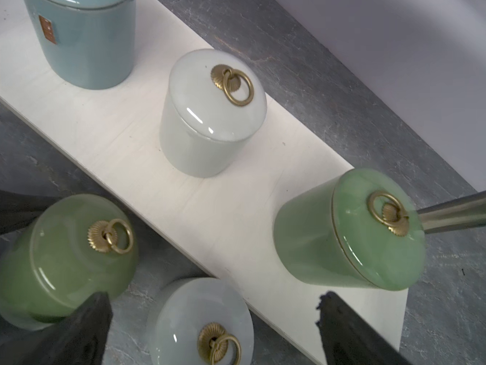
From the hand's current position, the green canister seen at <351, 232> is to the right.
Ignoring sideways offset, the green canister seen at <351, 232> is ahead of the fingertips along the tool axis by 6.3 centimeters.
